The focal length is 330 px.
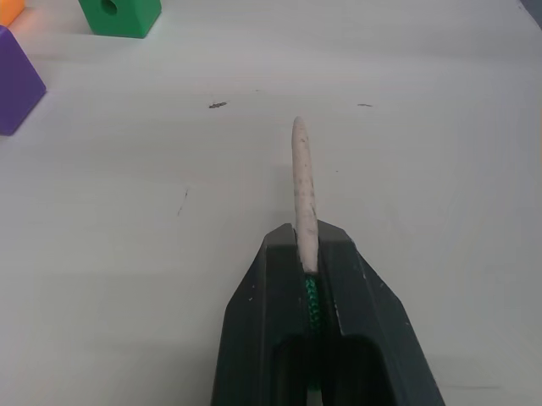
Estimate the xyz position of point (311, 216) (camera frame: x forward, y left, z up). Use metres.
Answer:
(0.083, -0.010, -0.003)

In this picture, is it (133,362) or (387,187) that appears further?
(387,187)

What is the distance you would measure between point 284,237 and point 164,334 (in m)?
0.042

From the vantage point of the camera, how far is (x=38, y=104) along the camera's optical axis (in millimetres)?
142

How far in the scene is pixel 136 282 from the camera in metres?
0.096

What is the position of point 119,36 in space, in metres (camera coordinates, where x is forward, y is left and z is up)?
(0.170, 0.077, 0.085)

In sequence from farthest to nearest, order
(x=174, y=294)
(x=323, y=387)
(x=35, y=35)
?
1. (x=35, y=35)
2. (x=174, y=294)
3. (x=323, y=387)

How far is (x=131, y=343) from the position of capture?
0.087 m

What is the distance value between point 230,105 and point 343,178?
2.29 inches

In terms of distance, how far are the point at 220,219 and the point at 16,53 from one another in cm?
10.5

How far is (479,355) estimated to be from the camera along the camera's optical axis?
8.6 cm

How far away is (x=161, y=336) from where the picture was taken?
8.8cm

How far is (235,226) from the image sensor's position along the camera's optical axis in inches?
4.18

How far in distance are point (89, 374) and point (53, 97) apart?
0.119 m

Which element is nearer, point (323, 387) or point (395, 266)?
point (323, 387)

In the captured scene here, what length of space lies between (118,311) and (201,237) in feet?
0.101

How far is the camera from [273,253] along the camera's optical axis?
7.4 centimetres

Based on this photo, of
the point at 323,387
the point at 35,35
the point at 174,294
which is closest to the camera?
the point at 323,387

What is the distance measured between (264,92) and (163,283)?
0.299ft

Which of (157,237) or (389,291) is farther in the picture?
(157,237)

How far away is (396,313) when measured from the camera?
0.064 meters

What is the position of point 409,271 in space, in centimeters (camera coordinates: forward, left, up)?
(9.8, -4.1, -2.0)

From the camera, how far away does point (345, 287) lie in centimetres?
6.5
